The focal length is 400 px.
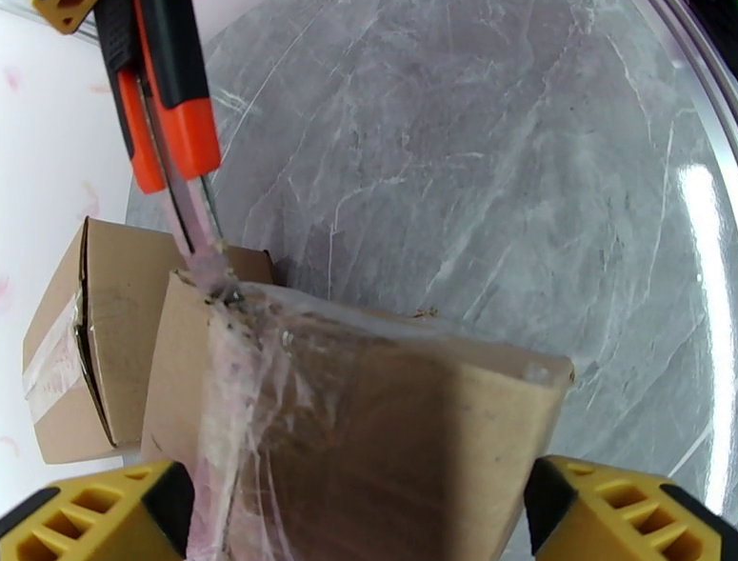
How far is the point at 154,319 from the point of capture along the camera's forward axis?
20.5cm

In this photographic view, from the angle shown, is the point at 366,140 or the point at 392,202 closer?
the point at 392,202

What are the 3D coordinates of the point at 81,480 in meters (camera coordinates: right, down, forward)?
(-0.066, 0.046, 0.064)

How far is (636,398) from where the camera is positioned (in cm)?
17.7

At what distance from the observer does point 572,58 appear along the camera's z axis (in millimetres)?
221

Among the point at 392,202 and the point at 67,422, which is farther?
the point at 392,202

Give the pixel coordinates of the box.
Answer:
(370, 418)

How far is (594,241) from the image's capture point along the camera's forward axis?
0.204m

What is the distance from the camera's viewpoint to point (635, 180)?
19.3 cm

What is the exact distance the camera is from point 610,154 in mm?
203

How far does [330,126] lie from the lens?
0.327 meters

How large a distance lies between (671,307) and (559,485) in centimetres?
16.4

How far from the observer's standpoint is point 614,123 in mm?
203

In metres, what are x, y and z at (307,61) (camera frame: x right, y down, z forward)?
(-0.063, -0.226, 0.364)

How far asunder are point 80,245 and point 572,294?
0.282 metres

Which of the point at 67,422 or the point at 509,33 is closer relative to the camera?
the point at 67,422

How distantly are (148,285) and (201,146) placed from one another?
155mm

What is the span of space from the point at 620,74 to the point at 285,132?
296 mm
